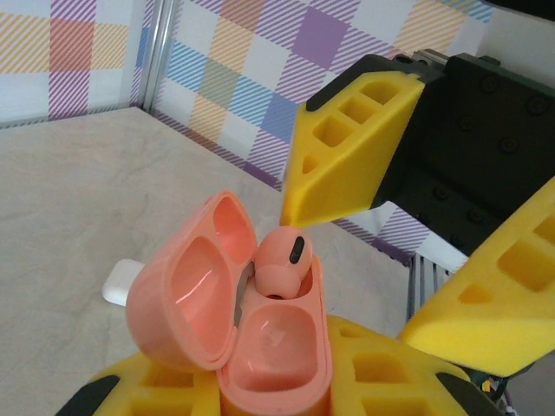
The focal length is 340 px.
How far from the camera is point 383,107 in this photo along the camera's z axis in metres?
0.109

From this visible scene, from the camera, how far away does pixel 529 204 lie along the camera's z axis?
0.084 metres

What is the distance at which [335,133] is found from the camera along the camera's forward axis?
11.1 centimetres

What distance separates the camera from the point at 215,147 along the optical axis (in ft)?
2.758

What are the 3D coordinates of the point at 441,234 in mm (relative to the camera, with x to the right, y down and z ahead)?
(75, 11, 151)

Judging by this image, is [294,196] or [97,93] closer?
[294,196]

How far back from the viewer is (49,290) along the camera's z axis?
357 mm

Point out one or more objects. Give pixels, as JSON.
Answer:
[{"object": "open pink case", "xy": [186, 303]}]

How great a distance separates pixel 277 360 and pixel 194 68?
817mm

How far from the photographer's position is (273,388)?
64 mm

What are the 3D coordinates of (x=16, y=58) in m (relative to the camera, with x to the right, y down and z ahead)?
(-0.399, -0.234, 0.525)

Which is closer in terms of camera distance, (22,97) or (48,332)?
(48,332)

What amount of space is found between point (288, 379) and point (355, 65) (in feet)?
0.342

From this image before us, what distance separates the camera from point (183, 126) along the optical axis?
0.852 metres

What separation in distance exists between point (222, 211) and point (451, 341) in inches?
2.53

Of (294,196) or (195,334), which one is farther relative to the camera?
(294,196)

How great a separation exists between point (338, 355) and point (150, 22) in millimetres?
849

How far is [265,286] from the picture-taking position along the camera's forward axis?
0.275ft
